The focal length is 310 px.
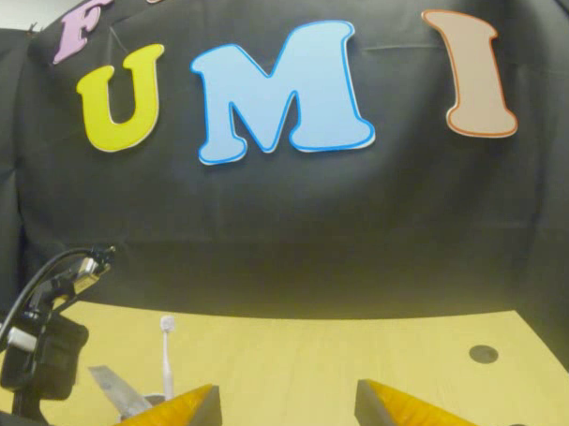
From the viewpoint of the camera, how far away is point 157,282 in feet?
2.156

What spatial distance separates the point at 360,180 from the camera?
1.613ft

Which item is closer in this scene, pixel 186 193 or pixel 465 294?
pixel 465 294

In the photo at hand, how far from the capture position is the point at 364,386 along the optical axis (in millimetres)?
123

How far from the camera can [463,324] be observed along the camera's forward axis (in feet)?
1.428

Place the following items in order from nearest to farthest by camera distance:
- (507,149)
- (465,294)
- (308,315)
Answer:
(507,149)
(465,294)
(308,315)

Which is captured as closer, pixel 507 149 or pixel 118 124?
pixel 507 149

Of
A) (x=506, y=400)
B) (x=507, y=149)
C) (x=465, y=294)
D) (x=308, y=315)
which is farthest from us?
(x=308, y=315)

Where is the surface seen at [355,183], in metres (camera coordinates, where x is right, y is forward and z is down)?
(0.118, 0.495, -0.057)

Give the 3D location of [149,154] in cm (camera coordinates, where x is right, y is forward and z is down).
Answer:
(-30.1, 62.6, -15.9)

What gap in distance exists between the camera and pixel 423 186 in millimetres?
461

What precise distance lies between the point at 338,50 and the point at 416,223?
0.374 meters

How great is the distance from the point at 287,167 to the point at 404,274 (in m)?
0.299

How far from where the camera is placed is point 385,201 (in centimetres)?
48.5

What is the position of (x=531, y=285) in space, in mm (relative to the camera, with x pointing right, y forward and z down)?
(470, 411, 127)

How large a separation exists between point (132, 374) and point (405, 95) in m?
0.674

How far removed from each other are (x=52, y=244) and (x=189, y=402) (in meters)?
0.942

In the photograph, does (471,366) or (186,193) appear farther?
(186,193)

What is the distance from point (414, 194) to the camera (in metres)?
0.467

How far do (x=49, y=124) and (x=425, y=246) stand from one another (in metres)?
1.077

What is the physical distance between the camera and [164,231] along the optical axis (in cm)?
63.5

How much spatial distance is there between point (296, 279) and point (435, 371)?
12.40 inches

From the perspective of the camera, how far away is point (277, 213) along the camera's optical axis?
549 millimetres
